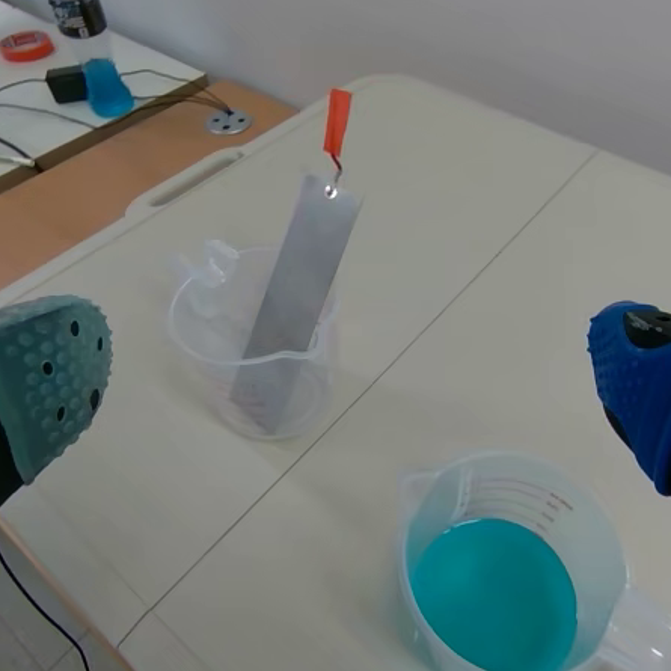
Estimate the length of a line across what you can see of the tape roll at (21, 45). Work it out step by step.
Physical size ≈ 9.3 cm
Edges: (0, 56), (50, 39)
Apparent size = √((50 - 0)² + (56 - 39)²) = 53 px
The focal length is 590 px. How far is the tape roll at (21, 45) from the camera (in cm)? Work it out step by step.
Depth = focal length × physical size / apparent size = 590 × 9.3 / 53 = 103.5 cm
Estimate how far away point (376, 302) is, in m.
0.439
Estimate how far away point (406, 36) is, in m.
0.791
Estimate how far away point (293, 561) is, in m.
0.314
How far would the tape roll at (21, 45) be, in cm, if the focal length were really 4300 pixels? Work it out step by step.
Depth = focal length × physical size / apparent size = 4300 × 9.3 / 53 = 754.5 cm
